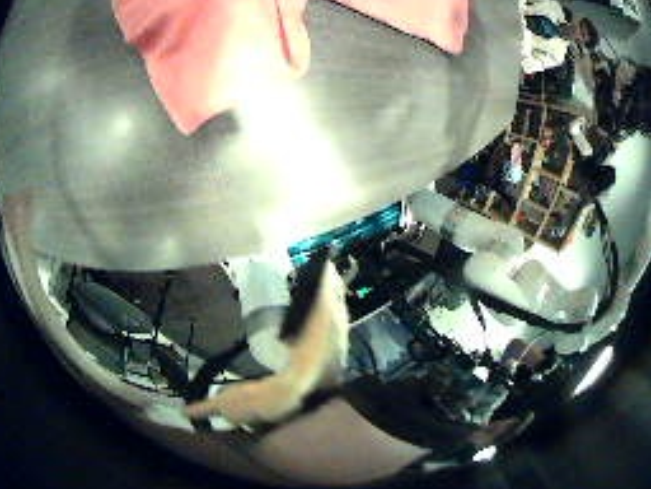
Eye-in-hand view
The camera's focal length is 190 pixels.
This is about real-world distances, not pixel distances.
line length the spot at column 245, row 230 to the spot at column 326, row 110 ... 188 mm
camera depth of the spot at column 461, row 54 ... 186 mm
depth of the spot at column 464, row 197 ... 2209 mm
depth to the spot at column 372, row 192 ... 307 mm
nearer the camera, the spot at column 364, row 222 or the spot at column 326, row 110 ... the spot at column 326, row 110
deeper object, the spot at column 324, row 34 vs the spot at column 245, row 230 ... the spot at column 245, row 230
